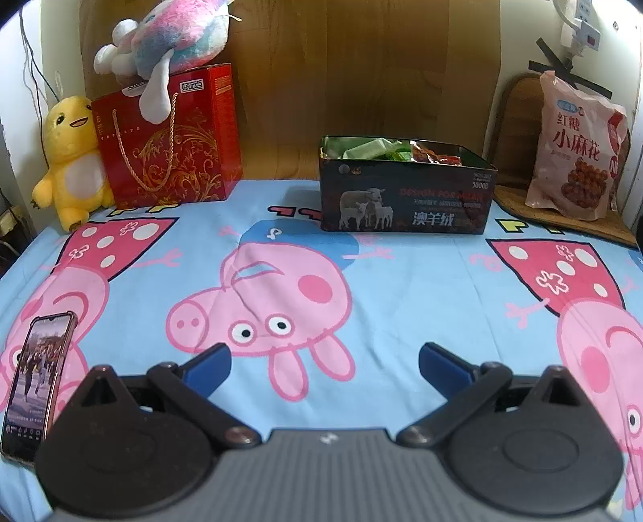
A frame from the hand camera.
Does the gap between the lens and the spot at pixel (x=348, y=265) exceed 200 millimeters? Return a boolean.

True

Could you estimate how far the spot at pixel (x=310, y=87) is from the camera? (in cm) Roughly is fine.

Approx. 39 centimeters

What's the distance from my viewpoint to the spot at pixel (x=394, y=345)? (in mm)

Approx. 210 millimeters

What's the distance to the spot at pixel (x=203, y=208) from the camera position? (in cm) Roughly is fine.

Approx. 38 centimeters

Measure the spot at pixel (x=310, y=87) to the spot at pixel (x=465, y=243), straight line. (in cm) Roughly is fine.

Approx. 32 centimeters

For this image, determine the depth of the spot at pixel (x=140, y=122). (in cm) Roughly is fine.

Approx. 31 centimeters

